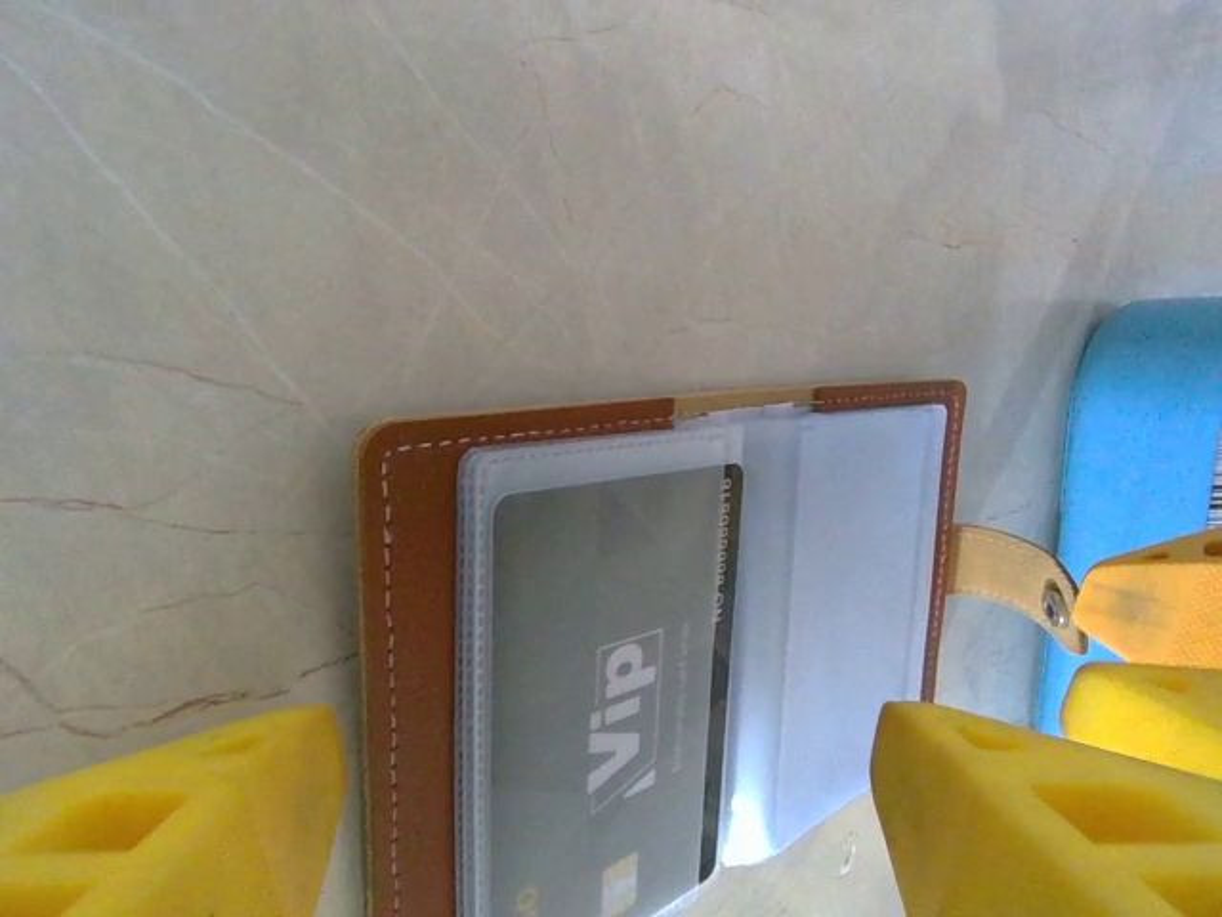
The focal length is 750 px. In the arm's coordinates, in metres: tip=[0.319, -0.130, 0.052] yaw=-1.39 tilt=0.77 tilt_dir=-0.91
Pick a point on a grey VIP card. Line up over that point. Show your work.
Grey VIP card: pixel (602, 707)
Where the gripper would land: (502, 685)
Gap right in the picture ~ 0.019 m
Gap up in the picture ~ -0.009 m
Picture right, in the arm's axes = (cos(yaw), sin(yaw)) = (cos(-1.39), sin(-1.39)) = (0.180, -0.984)
Picture up, in the arm's axes = (-sin(yaw), cos(yaw)) = (0.984, 0.180)
Move = gap right * picture right + gap up * picture up = 0.019 * (0.180, -0.984) + (-0.009) * (0.984, 0.180) = (-0.005, -0.020) m
Target = tip + move = (0.319, -0.130) + (-0.005, -0.020) = (0.314, -0.150) m
Length of the move = sqrt((-0.005)**2 + (-0.020)**2) = 0.021 m
Lined up already (within 0.02 m)? 0.021 >= 0.02, so no
